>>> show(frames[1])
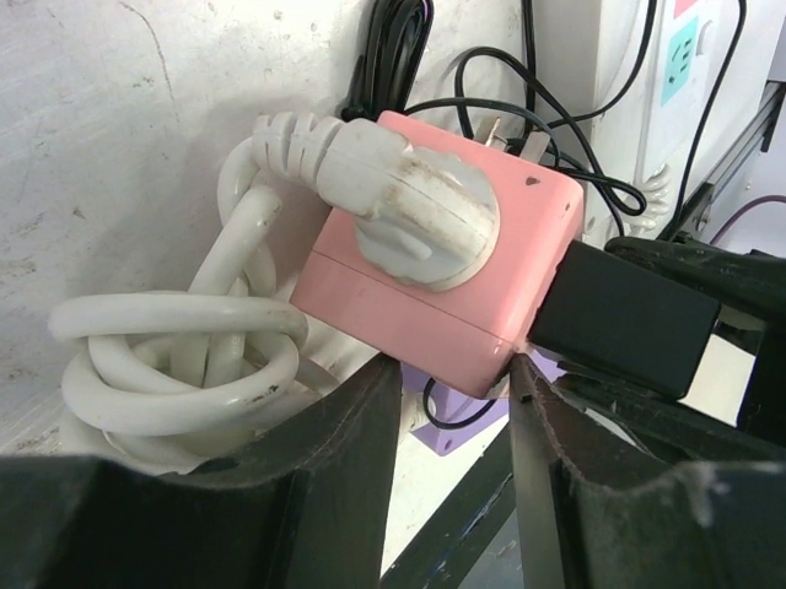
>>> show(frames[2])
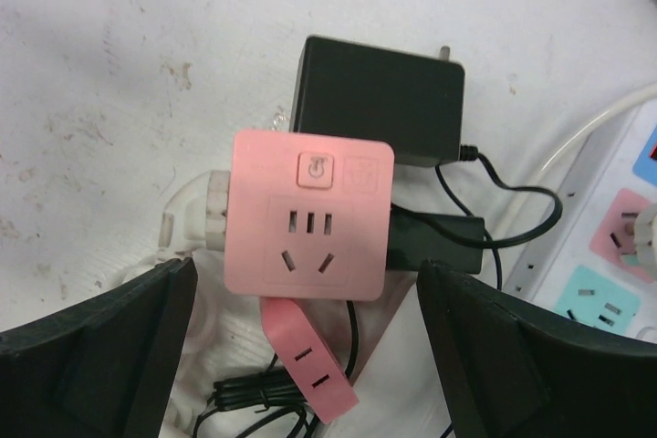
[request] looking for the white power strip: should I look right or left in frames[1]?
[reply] right
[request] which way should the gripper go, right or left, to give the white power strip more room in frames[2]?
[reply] left
